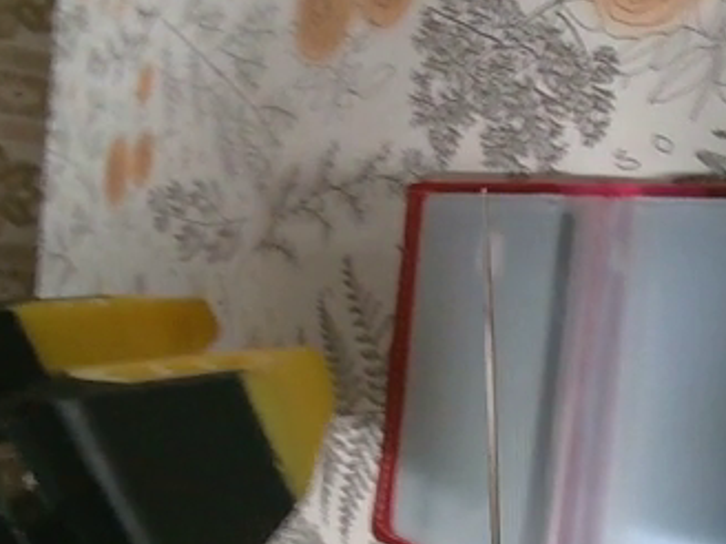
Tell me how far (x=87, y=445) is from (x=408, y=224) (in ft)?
0.360

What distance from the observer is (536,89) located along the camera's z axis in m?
0.217

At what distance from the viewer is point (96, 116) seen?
52.8 centimetres

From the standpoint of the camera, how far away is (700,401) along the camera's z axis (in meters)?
0.168

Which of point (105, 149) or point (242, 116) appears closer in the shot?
point (242, 116)

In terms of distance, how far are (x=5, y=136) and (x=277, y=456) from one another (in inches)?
21.48

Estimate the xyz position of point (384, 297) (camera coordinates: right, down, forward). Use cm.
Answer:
(0.7, 0.8, 26.8)

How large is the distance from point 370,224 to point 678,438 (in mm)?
132

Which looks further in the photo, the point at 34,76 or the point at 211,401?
the point at 34,76

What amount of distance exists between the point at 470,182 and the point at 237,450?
0.312ft

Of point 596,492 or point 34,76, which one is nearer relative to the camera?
point 596,492

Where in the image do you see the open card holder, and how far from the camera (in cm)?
(682, 427), 17.1 cm

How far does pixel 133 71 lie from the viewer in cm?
47.6

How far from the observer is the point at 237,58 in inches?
14.52

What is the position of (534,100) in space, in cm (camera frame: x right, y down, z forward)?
(4.4, -4.4, 21.8)

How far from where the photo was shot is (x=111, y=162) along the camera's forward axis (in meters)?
0.496

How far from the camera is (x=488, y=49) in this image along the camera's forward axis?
235mm

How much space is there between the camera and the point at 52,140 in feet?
1.982
